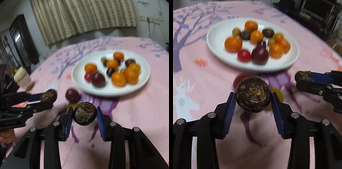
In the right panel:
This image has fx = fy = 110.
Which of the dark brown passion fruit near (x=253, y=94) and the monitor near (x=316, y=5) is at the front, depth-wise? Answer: the dark brown passion fruit
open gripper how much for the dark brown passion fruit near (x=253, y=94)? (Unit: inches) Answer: 1.6 in
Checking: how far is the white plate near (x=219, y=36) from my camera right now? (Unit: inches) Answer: 11.4 in
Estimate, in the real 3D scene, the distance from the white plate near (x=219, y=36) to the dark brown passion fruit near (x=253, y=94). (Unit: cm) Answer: 24.0 cm
